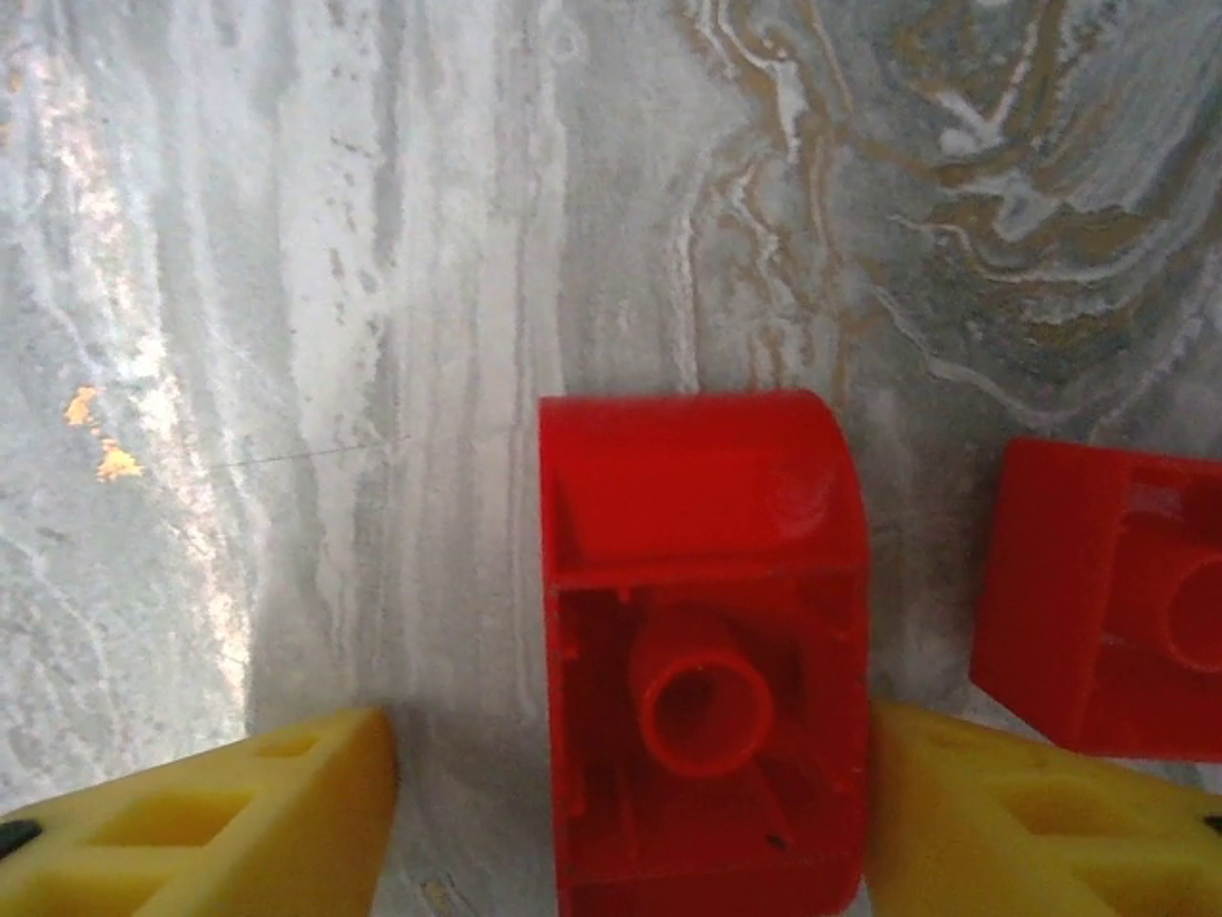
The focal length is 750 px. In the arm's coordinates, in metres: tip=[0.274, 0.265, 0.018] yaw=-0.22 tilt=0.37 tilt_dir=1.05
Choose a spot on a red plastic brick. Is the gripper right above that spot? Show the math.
Red plastic brick: pixel (697, 631)
Spot straight below the gripper: (622, 741)
Gap right in the image ≈ 0.007 m
Gap up in the image ≈ 0.019 m
Image right, in the arm's axes = (cos(yaw), sin(yaw)) = (cos(-0.22), sin(-0.22)) = (0.976, -0.218)
Image up, in the arm's axes = (-sin(yaw), cos(yaw)) = (0.218, 0.976)
Move = gap right * image right + gap up * image up = 0.007 * (0.976, -0.218) + 0.019 * (0.218, 0.976) = (0.011, 0.017) m
New position = tip + move = (0.274, 0.265) + (0.011, 0.017) = (0.285, 0.282) m
Length of the move = sqrt(0.011^2 + 0.017^2) = 0.02025 m
Lined up (within 0.02 m)? 0.02025 >= 0.02, so no
